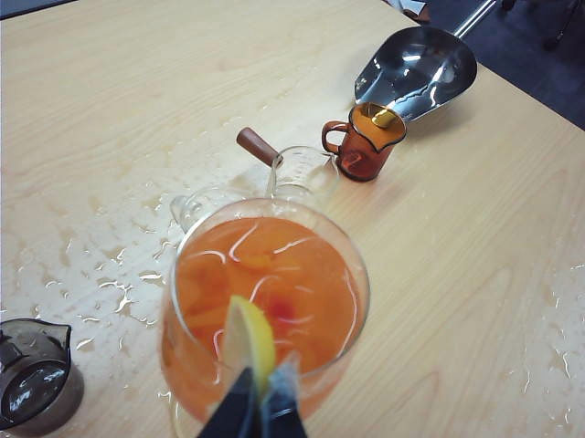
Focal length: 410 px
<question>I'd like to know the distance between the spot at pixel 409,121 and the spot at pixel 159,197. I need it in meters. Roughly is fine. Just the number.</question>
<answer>0.30</answer>
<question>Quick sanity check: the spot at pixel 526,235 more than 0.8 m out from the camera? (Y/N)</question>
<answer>N</answer>
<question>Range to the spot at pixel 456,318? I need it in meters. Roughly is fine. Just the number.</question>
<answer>0.37</answer>
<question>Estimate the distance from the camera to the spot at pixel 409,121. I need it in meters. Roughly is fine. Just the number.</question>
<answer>0.50</answer>
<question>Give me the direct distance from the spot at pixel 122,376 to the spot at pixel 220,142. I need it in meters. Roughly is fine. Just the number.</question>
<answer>0.24</answer>
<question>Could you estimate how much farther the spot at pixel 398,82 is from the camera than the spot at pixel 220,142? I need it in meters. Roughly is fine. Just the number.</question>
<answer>0.11</answer>
